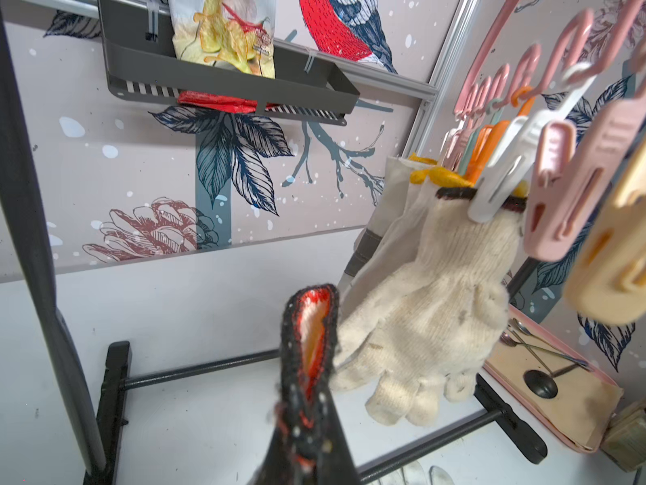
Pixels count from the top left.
1. how far away is the point at (350, 37) from the camera in this shot
In centimetres, please. No need to be exact. Say it as you would aloud.
sixty-three centimetres
2. For this image, determine the depth of the point at (41, 226). In centimetres, please. No need to be exact. Say it as you would aloud.
fourteen centimetres
3. In this picture, how far from the camera is the point at (542, 462)? In centimetres, please. No need to be exact. Say it as you would aloud.
forty-five centimetres
4. Judging by depth only, is the point at (142, 69) nearer to the viewer than the point at (384, 443)?
yes
5. How much distance separates the camera from the point at (403, 309)? In centimetres, please. No need to be exact. Say it as you would aloud.
twenty centimetres
6. How far does the point at (384, 443) sit from the point at (403, 309)? In centimetres, please. No need to be exact. Say it as you would aloud.
thirty centimetres
